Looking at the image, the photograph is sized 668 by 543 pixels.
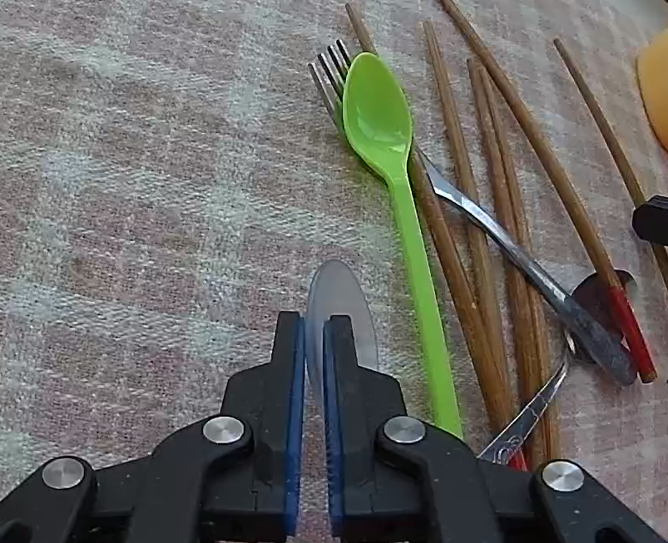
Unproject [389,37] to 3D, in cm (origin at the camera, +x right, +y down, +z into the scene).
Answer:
(2.4, -9.5, 19.3)

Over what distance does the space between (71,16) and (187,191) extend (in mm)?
75

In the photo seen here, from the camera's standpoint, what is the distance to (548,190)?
8.14 inches

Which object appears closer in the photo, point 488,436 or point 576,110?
point 488,436

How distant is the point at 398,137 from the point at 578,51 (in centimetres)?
17.8

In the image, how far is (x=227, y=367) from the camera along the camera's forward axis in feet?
0.436

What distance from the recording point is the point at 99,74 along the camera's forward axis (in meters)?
0.137

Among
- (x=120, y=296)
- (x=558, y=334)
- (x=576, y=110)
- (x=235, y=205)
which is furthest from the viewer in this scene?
(x=576, y=110)

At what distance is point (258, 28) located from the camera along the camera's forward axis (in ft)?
0.548

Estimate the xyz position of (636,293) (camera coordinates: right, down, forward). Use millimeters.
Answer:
(145, 15, 216)

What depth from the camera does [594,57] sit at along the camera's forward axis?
26.5cm

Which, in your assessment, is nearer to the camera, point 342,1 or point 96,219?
point 96,219

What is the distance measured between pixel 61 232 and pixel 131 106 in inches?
1.76

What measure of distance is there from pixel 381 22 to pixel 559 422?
0.174 m

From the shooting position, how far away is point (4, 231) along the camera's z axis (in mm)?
115

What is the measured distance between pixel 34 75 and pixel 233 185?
0.072 meters

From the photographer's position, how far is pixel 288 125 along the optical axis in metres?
0.161

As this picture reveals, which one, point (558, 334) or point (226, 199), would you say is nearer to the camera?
point (226, 199)

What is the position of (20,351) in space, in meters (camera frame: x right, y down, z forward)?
(-0.078, 0.023, 0.111)

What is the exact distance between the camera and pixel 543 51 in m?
0.240

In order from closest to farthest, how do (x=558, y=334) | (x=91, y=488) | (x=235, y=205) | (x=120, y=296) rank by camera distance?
(x=91, y=488)
(x=120, y=296)
(x=235, y=205)
(x=558, y=334)

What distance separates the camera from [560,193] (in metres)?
0.202

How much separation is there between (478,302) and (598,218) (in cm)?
9.4
